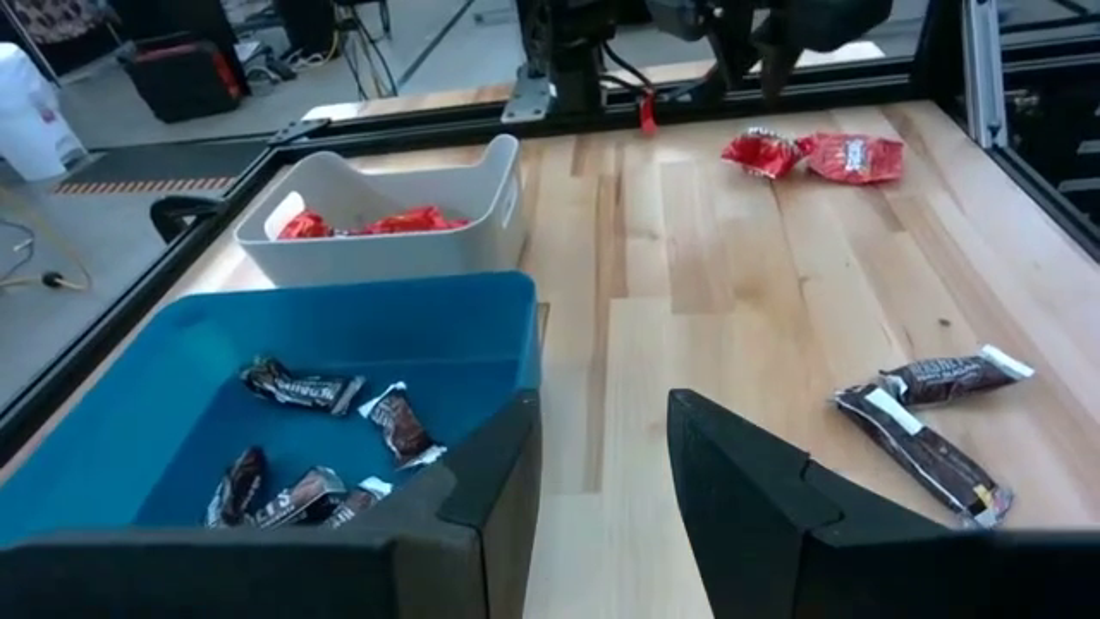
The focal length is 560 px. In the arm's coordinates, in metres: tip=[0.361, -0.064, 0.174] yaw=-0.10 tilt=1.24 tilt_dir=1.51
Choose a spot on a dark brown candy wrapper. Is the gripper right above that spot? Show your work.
Dark brown candy wrapper: pixel (949, 473)
Going straight down, the gripper lands: below the picture
Error right in the picture ≈ 0.159 m
Error up in the picture ≈ 0.082 m
Picture right, in the arm's axes = (cos(yaw), sin(yaw)) = (cos(-0.10), sin(-0.10)) = (0.995, -0.100)
Picture up, in the arm's axes = (-sin(yaw), cos(yaw)) = (0.100, 0.995)
Move = error right * picture right + error up * picture up = 0.159 * (0.995, -0.100) + 0.082 * (0.100, 0.995) = (0.166, 0.066) m
Target = tip + move = (0.361, -0.064) + (0.166, 0.066) = (0.527, 0.002) m
Length of the move = sqrt(0.166^2 + 0.066^2) = 0.179 m
Lined up (within 0.02 m)? 0.179 >= 0.02, so no
